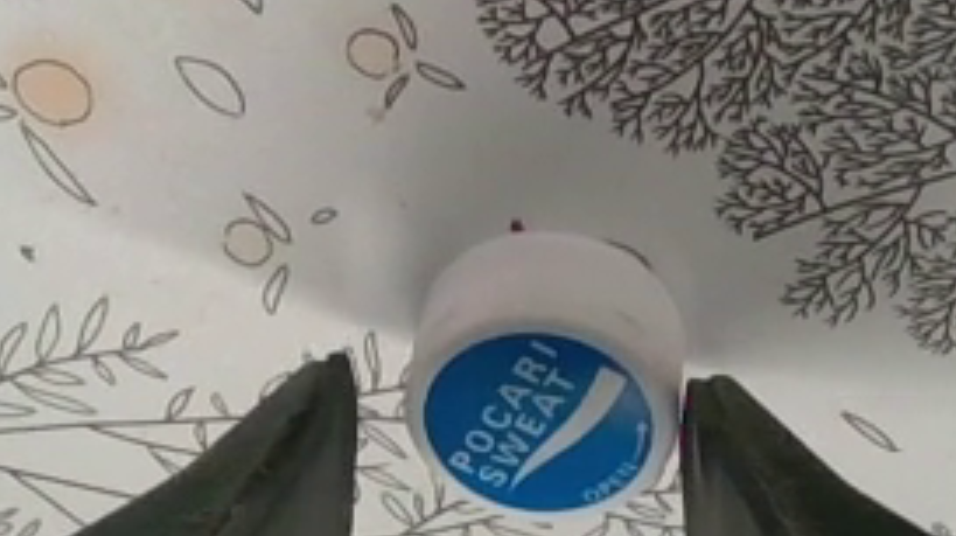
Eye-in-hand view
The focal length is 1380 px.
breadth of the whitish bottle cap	28 mm
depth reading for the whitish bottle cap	135 mm
